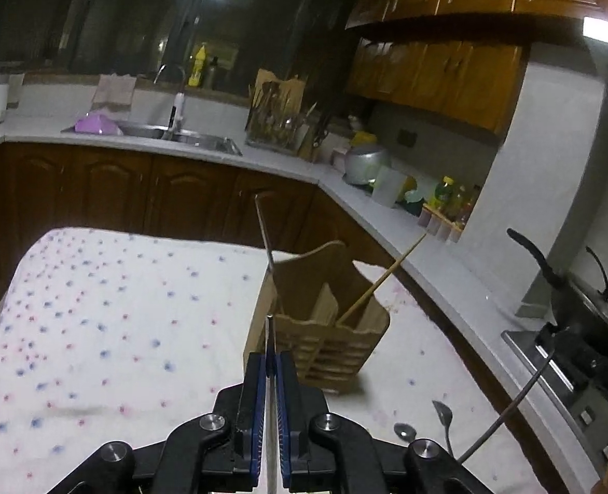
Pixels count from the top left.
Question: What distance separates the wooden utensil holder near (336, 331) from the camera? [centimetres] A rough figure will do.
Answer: About 35 cm.

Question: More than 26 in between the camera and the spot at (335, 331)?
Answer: No.

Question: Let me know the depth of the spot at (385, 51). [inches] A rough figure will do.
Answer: About 58 in.

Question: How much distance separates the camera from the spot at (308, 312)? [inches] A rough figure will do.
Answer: About 16 in.

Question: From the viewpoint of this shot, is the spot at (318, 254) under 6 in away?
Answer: No.

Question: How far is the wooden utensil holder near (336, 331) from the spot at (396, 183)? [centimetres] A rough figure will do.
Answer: About 112 cm.

